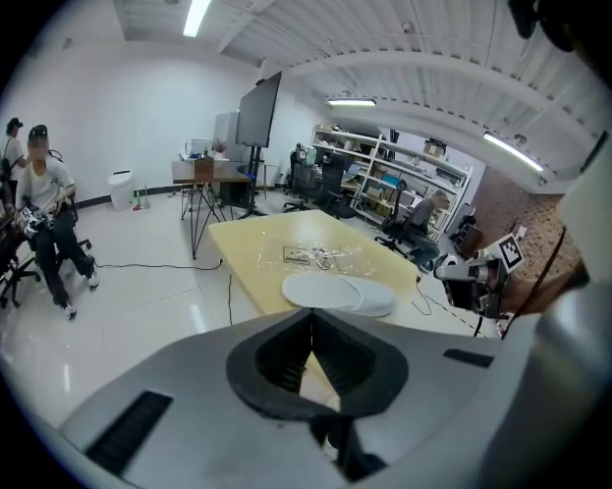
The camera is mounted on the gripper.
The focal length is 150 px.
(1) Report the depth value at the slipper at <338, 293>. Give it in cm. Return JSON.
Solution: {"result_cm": 33.0}
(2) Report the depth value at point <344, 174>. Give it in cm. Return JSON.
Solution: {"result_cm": 288.7}
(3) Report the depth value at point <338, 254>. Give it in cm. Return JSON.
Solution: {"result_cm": 49.9}
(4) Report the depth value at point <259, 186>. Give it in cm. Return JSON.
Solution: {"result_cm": 328.3}
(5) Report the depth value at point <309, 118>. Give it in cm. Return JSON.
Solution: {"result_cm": 321.9}
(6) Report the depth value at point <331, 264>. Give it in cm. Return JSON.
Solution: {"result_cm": 44.3}
